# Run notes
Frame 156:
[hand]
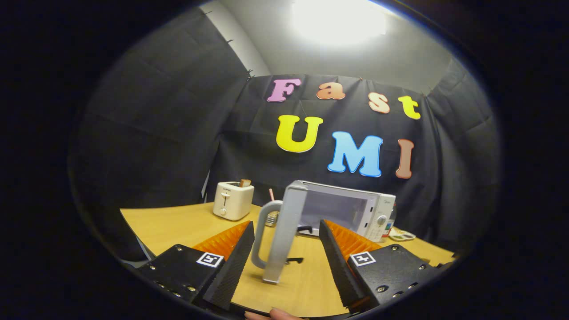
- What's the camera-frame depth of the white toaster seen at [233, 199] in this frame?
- 20.1 in
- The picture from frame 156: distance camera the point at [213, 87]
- 33.0 in
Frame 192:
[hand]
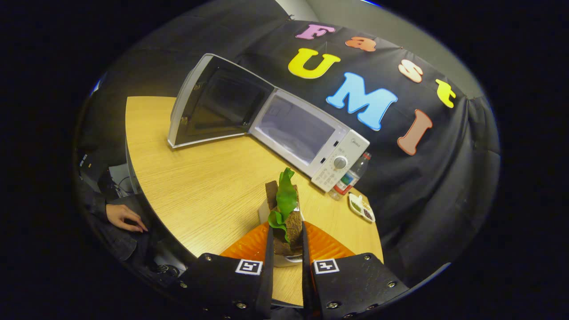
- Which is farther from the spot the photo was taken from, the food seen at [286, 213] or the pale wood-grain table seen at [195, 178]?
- the pale wood-grain table
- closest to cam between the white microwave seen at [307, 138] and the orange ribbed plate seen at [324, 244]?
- the orange ribbed plate
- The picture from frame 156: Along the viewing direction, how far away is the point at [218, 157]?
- 40.4 in
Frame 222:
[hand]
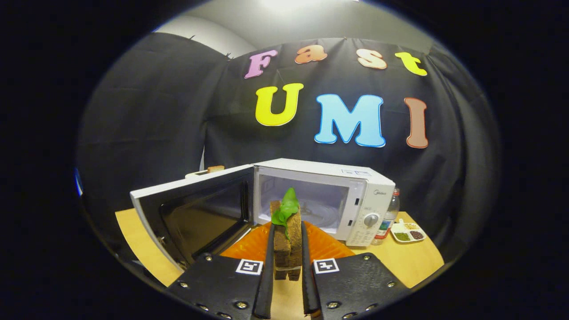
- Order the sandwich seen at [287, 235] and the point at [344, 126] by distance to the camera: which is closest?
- the sandwich seen at [287, 235]
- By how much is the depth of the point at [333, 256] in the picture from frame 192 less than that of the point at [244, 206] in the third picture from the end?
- 19.5 in
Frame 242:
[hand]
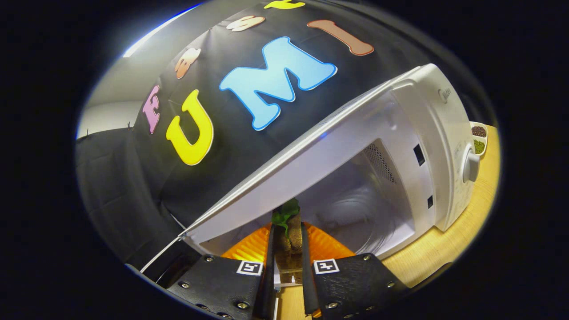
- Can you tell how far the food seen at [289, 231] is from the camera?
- 4.8 in
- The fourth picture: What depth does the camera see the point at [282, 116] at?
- 16.8 in
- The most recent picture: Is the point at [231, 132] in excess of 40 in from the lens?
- no
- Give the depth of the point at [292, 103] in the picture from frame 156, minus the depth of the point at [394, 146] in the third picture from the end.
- 14.5 in
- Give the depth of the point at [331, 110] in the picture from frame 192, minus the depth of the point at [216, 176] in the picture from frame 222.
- 18.6 in
